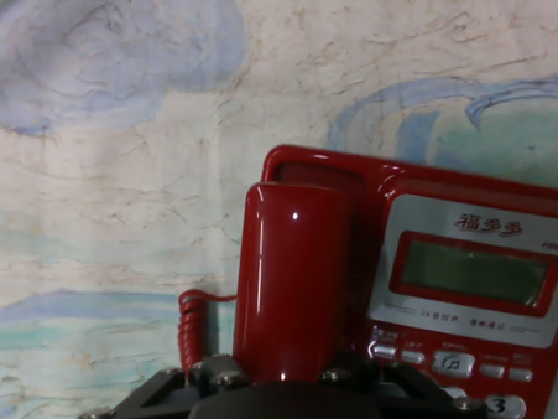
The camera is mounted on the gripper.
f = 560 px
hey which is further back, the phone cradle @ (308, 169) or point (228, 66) point (228, 66)
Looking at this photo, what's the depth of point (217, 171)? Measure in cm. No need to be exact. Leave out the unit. 32
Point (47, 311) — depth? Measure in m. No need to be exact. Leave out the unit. 0.33
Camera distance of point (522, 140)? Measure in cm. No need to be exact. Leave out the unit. 31
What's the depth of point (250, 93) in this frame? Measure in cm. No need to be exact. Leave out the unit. 32
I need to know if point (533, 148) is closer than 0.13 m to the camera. Nope
